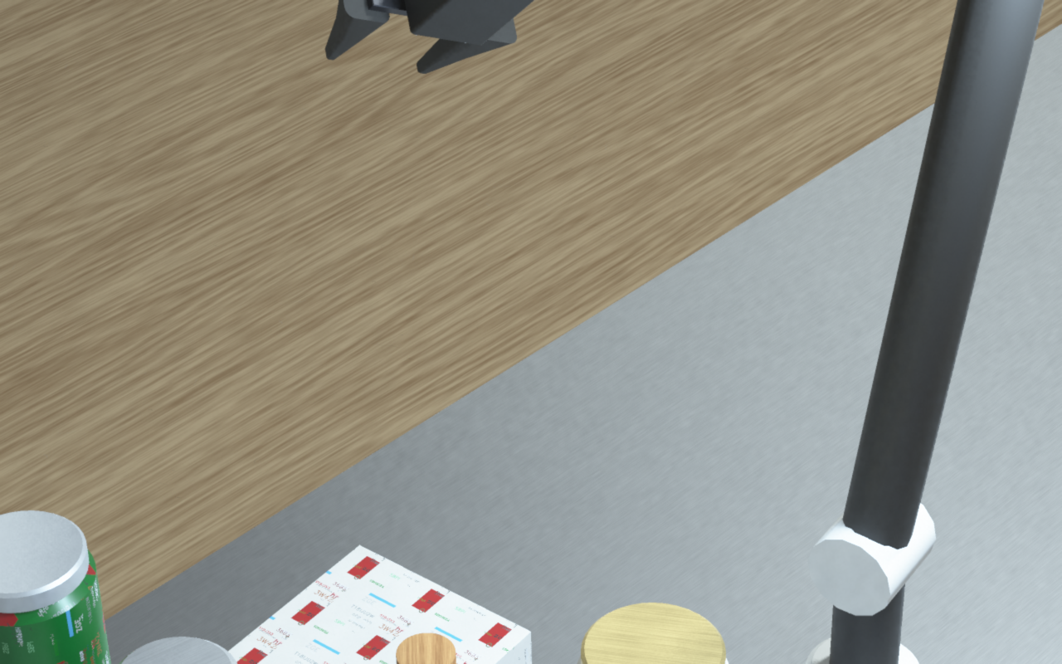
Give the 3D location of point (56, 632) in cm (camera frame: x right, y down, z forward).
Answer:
(-27.0, 17.2, 149.3)

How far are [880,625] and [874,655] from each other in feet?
0.07

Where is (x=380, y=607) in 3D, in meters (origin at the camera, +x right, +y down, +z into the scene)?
(-0.092, 0.169, 1.608)

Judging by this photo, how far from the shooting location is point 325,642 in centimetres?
158.4

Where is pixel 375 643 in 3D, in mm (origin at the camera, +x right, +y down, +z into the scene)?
(-94, 188, 1582)

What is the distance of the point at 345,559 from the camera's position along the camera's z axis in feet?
5.40

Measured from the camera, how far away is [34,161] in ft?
12.27

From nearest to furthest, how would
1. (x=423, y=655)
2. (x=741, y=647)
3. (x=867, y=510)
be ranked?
1. (x=423, y=655)
2. (x=867, y=510)
3. (x=741, y=647)

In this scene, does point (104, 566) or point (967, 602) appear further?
point (104, 566)

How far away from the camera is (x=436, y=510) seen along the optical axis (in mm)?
1759

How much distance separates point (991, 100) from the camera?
1.30 metres

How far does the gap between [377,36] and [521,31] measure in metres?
0.22

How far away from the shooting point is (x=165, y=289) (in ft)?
11.39

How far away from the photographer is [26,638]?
1.49m

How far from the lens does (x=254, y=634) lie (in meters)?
1.59

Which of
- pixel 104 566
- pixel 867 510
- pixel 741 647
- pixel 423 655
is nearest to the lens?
pixel 423 655

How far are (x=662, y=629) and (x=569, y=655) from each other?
8.41 inches

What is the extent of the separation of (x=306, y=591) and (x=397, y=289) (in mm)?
1853

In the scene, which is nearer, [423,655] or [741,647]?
[423,655]

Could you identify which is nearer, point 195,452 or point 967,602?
point 967,602

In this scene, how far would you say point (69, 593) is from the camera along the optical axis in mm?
1491

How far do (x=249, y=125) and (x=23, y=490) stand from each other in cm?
85.7

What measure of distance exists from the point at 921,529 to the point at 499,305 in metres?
1.94
